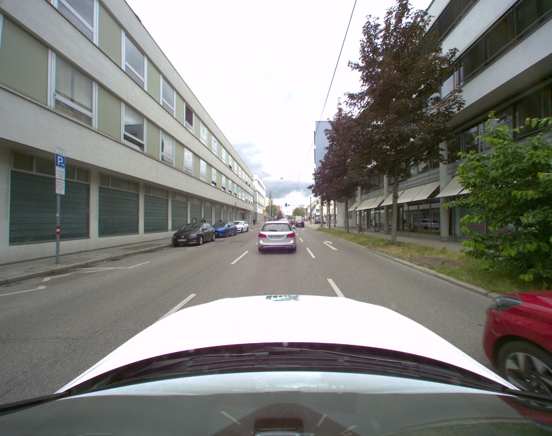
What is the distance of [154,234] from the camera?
50.0 feet

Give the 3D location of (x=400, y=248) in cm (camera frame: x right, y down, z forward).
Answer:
(566, 149, 968)

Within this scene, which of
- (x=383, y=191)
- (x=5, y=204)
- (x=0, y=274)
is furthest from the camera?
(x=383, y=191)

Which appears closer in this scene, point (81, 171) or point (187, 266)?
point (187, 266)

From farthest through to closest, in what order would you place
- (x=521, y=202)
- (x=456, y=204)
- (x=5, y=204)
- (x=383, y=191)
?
1. (x=383, y=191)
2. (x=5, y=204)
3. (x=456, y=204)
4. (x=521, y=202)

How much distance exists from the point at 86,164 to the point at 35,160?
157 centimetres

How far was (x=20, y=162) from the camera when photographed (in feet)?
25.1

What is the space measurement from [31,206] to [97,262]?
3.28 meters

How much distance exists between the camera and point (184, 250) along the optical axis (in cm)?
1119

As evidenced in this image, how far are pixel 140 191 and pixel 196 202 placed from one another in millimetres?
8515

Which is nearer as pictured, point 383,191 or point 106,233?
point 106,233

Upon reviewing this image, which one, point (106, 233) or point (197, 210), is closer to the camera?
point (106, 233)

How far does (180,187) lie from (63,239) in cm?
896

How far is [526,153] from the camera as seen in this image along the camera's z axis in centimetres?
397

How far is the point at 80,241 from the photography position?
32.1ft

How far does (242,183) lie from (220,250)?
32515 millimetres

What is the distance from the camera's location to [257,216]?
62215 mm

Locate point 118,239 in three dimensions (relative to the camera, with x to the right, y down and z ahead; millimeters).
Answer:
(-9391, 1319, 11989)

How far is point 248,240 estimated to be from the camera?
14.9 m

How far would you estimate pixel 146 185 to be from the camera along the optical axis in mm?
14468

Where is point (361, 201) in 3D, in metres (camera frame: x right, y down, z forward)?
(11.00, -2.04, 27.71)

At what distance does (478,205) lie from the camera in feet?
16.5

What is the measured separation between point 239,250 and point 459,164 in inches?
352
